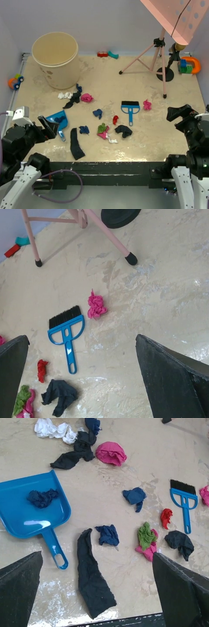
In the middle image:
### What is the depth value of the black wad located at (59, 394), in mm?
383 mm

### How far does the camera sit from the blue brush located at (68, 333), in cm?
44.9 cm

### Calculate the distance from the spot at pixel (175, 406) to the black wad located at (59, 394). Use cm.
34.6 cm

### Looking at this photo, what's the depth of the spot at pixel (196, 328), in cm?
33.7 cm

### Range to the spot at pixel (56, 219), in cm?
49.4 cm

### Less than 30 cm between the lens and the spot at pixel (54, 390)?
no

